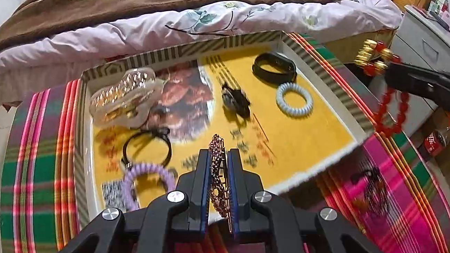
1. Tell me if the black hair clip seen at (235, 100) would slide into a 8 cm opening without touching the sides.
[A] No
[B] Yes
B
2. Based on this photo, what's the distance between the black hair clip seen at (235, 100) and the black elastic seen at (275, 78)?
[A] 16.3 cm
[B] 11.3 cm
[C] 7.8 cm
C
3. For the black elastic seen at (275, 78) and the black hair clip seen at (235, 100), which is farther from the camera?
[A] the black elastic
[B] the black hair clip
A
